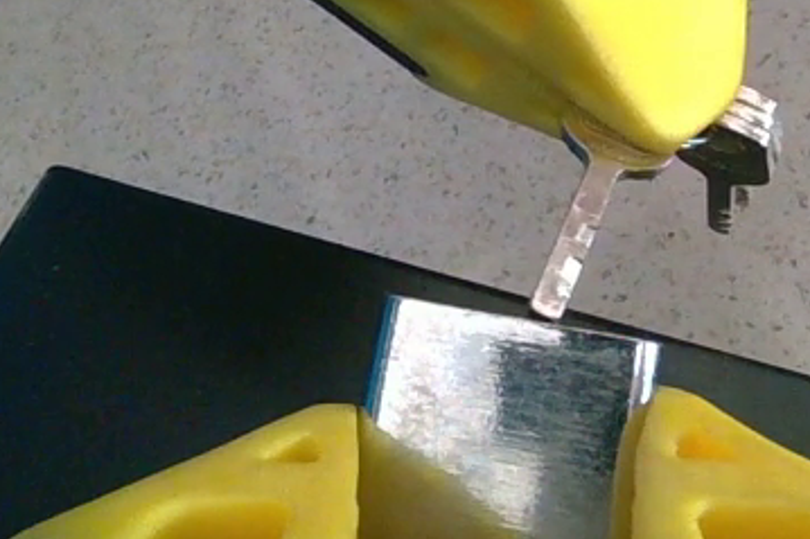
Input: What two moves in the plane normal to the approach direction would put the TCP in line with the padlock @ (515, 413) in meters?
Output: Right: 0.002 m / up: 0.010 m.
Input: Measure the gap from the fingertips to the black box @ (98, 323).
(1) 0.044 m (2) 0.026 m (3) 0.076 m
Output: 3
